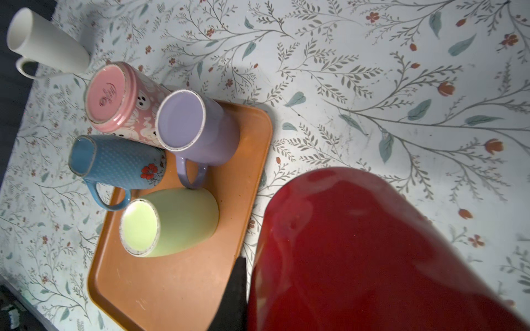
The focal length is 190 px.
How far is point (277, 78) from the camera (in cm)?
28.6
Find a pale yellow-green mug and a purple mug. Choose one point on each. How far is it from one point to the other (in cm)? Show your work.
Pale yellow-green mug: pixel (170, 219), depth ≈ 20.5 cm
Purple mug: pixel (197, 130), depth ≈ 21.4 cm
Gap across the image ≈ 9.8 cm
Depth gap = 21.4 − 20.5 = 0.9 cm
Distance = √(gap across the image² + depth gap²) = √(9.8² + 0.9²) = 9.8 cm
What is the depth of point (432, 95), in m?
0.22
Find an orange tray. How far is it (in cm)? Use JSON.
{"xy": [164, 292], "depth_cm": 29.9}
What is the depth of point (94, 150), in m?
0.24
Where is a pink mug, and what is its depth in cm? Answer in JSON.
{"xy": [124, 98], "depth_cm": 21.2}
